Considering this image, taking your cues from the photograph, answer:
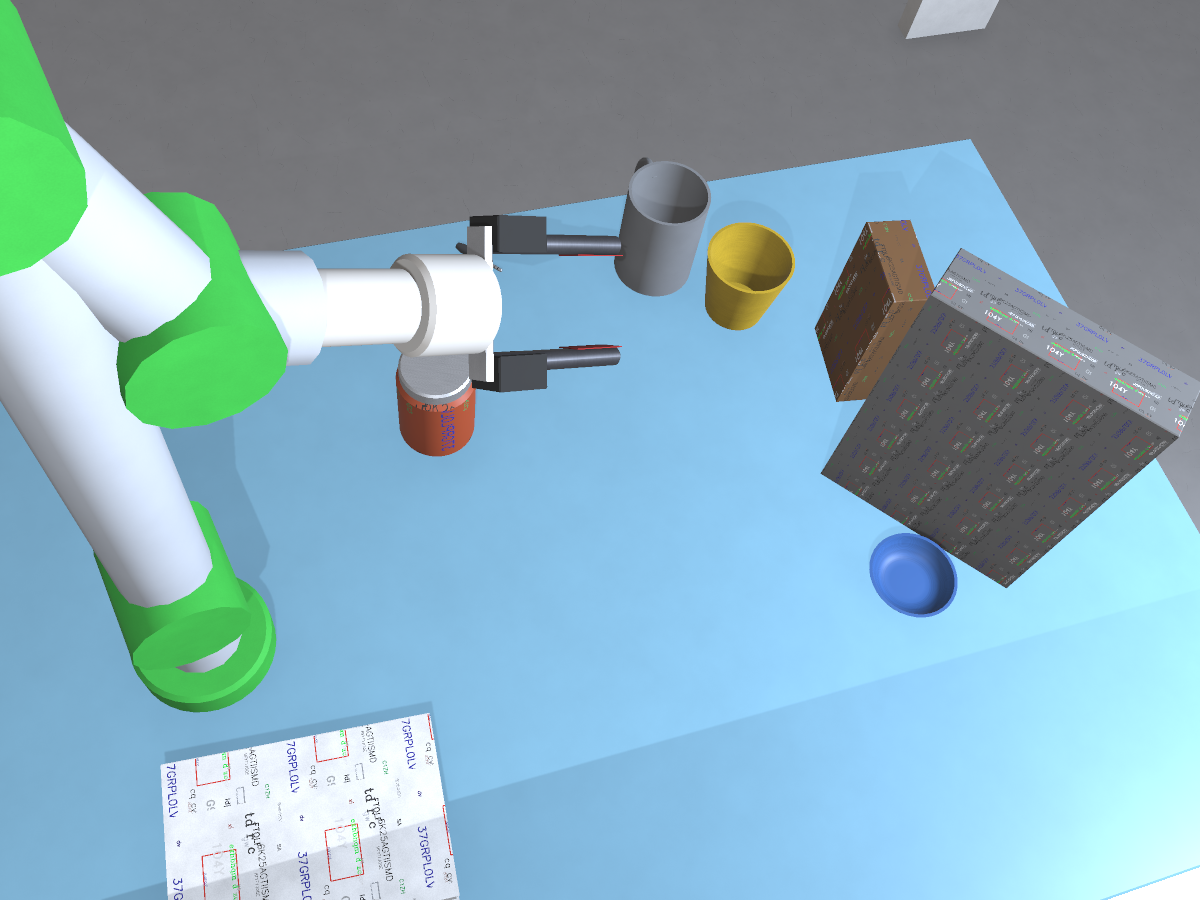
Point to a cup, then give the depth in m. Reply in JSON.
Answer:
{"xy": [747, 269], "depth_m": 1.202}

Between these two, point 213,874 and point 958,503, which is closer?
point 213,874

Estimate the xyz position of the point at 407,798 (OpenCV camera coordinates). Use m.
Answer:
(-0.152, 0.276, 0.907)

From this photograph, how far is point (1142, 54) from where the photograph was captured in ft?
7.923

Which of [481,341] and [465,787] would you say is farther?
[465,787]

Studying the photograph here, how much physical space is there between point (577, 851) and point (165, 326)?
1.853 ft

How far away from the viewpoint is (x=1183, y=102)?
7.736 feet

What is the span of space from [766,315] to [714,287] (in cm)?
9.1

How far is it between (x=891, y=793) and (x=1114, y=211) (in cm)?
159.9

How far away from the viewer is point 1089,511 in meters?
0.940

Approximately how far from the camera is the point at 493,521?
1.059 meters

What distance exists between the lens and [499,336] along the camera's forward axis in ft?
3.794

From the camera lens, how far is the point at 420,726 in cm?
93.5

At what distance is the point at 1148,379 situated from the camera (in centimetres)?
84.9

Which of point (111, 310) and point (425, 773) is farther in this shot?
point (425, 773)

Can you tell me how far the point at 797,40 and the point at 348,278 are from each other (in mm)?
1884

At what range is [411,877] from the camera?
88.0 centimetres

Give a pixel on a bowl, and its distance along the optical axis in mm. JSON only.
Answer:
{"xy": [913, 575], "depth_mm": 1077}

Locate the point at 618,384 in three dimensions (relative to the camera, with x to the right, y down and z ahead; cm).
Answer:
(1.8, -6.5, 114.5)
